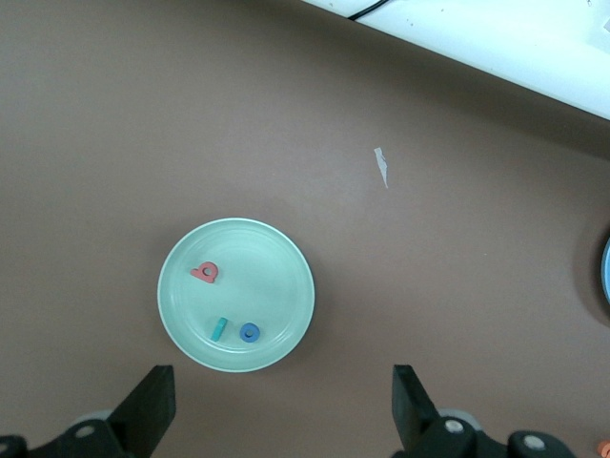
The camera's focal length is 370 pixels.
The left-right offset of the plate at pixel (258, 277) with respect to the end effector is 5.5 cm to the left.
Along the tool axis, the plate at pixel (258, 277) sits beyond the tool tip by 32.3 cm.
